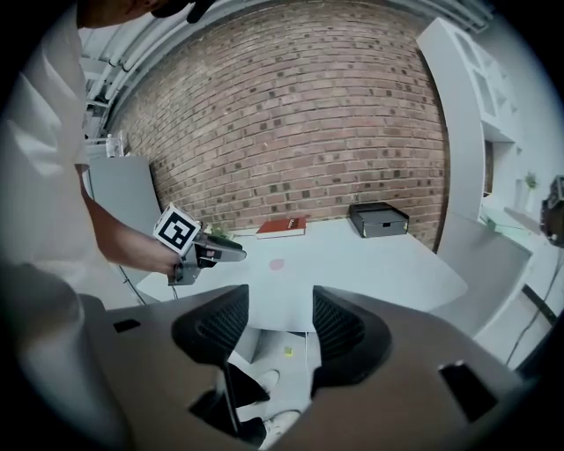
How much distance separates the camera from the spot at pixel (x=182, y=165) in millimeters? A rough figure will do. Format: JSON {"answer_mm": 788}
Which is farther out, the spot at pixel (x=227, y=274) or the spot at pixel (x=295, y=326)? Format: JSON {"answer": "spot at pixel (x=227, y=274)"}
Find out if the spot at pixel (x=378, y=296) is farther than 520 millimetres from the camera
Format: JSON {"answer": false}
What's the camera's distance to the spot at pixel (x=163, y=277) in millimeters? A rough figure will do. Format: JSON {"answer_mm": 468}
